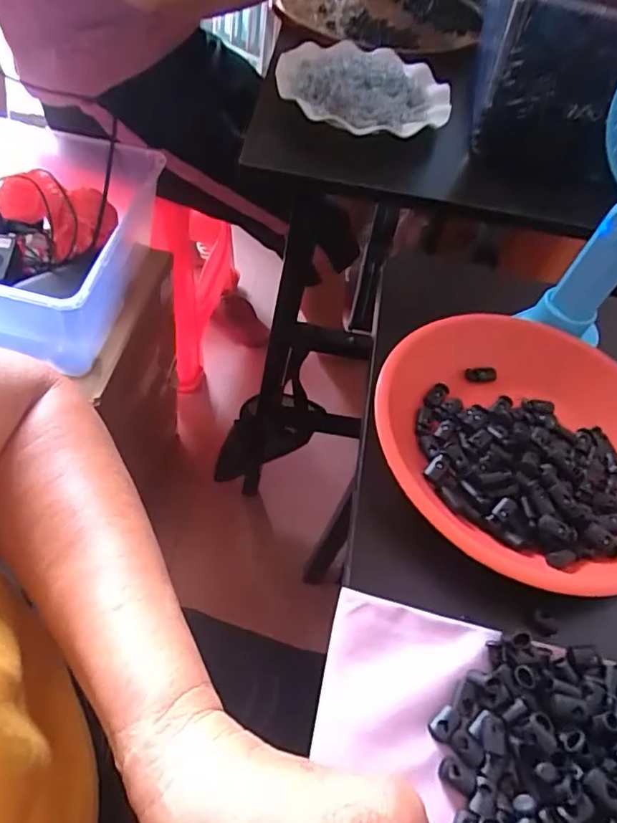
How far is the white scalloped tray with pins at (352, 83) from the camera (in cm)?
60.1
